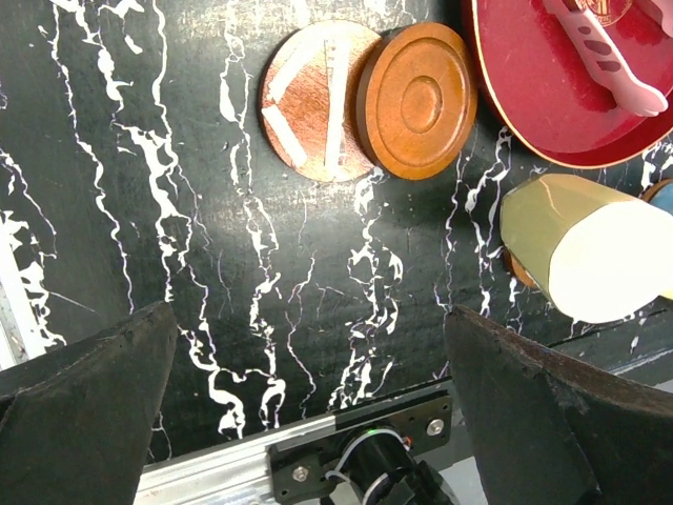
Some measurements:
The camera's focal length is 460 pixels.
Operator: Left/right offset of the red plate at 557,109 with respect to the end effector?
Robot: Something like 0.214 metres to the right.
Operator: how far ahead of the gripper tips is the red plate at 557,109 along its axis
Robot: 0.269 metres from the fingertips.
